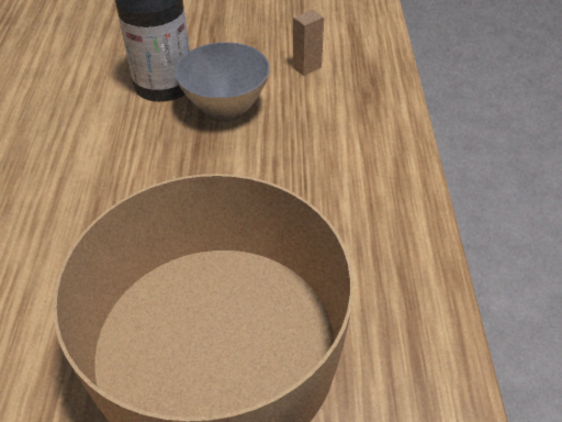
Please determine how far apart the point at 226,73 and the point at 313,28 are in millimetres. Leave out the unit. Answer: 96
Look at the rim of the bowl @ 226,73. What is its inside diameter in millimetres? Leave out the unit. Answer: 85
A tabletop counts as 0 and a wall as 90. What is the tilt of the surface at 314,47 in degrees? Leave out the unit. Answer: 90
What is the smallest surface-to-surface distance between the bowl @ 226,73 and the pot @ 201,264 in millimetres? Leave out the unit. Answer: 131
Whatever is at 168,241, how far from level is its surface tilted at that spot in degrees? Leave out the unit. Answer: 85
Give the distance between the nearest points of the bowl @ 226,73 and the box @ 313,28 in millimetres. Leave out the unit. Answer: 50
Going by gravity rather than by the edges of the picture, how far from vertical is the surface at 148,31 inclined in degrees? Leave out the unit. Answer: 0
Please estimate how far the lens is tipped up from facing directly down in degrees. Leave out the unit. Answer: 42
